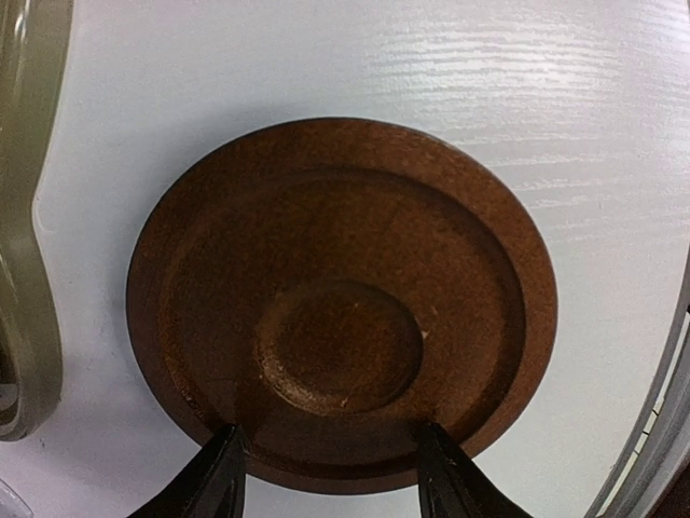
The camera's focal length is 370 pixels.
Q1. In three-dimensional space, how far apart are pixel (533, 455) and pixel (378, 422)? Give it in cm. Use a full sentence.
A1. The 3D distance between pixel (533, 455) and pixel (378, 422) comes to 7 cm.

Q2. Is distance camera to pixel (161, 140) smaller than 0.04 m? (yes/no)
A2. no

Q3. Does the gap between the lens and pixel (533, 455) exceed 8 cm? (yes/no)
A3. yes

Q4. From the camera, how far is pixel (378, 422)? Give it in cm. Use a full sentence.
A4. From the lens, pixel (378, 422) is about 9 cm away.

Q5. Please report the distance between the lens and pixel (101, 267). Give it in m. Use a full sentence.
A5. From the lens, pixel (101, 267) is about 0.09 m away.

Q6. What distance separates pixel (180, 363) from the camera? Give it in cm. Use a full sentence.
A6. Pixel (180, 363) sits 9 cm from the camera.

